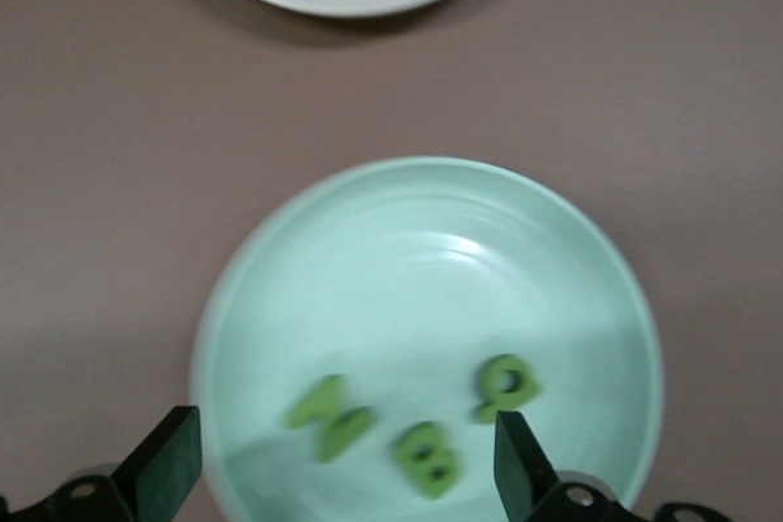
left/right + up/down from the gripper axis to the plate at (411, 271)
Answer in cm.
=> Right by 2.5 centimetres / up by 4.4 centimetres
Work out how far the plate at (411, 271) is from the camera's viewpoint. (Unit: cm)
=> About 22.8 centimetres
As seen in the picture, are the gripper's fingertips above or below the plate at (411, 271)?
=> Below
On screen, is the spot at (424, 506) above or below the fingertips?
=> Below
